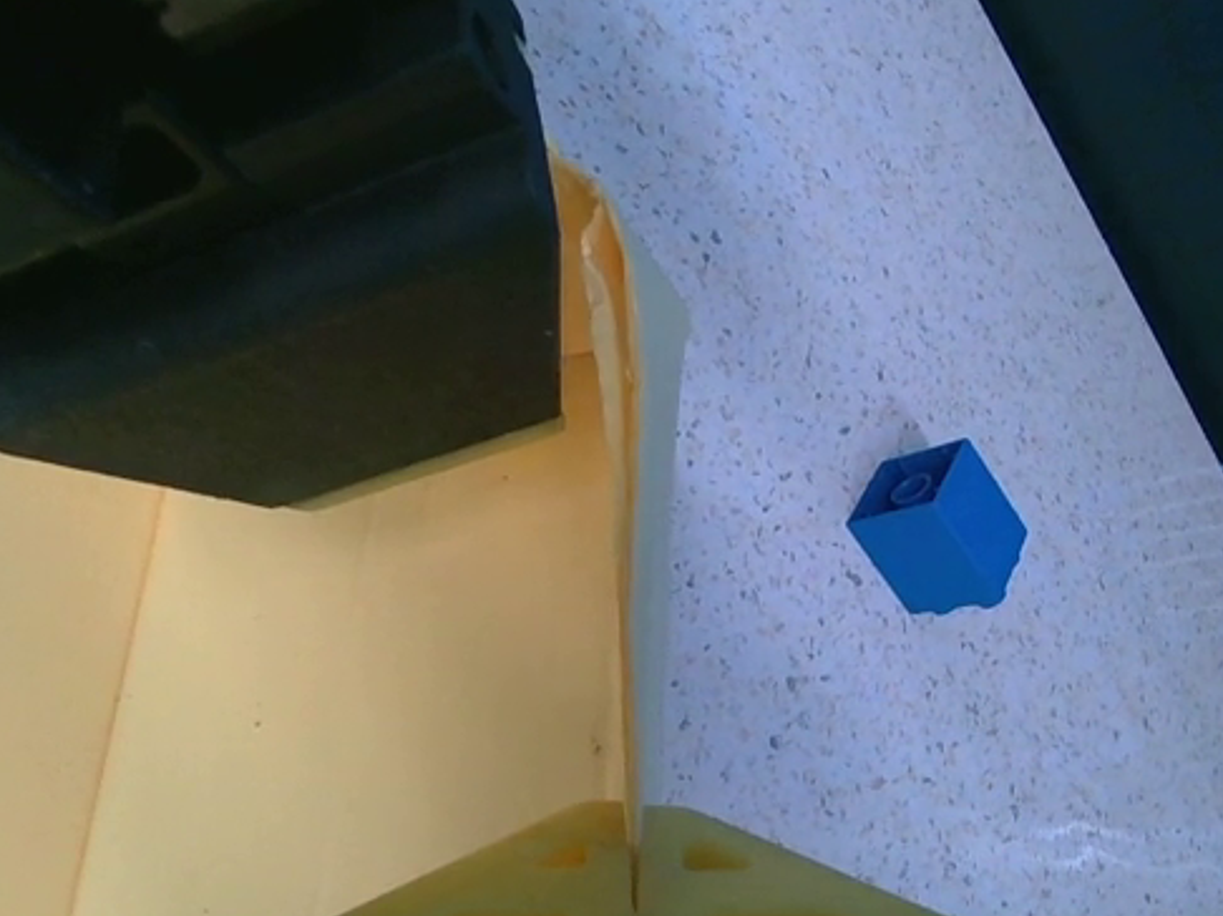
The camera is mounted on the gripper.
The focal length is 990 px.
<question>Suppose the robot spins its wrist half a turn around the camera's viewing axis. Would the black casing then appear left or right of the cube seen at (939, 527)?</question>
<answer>right</answer>
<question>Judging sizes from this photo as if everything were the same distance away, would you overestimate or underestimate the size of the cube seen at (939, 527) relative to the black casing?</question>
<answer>underestimate</answer>
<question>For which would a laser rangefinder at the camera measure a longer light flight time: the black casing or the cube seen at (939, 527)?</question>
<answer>the cube</answer>
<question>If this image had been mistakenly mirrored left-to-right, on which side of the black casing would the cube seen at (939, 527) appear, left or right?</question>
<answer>left</answer>
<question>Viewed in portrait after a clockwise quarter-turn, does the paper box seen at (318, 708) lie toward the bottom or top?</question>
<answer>top</answer>
